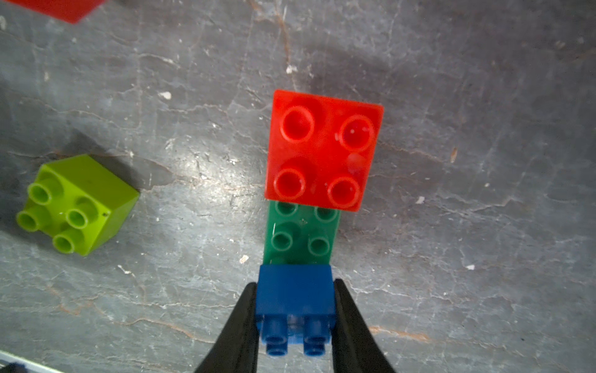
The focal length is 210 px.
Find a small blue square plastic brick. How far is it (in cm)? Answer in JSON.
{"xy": [295, 297], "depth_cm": 8.5}
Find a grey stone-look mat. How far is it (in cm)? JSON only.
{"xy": [483, 97], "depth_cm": 9.2}
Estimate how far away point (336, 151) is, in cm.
6.9
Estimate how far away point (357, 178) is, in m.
0.07
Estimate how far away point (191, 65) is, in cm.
9.2
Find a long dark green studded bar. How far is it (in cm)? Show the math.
Pixel: (302, 235)
Opposite edges: (266, 232), (334, 240)
Span in the image = √((334 − 266)² + (240 − 232)²) = 68 px
Actual span ≈ 3.1 cm
Depth = focal length × actual span ÷ span in the image = 210 × 3.1 ÷ 68 = 9.6 cm
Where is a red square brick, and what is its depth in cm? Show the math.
Pixel: (322, 148)
Opposite edges: (269, 144), (372, 160)
Span in the image = √((372 − 269)² + (160 − 144)²) = 104 px
Actual span ≈ 3.4 cm
Depth = focal length × actual span ÷ span in the image = 210 × 3.4 ÷ 104 = 6.9 cm
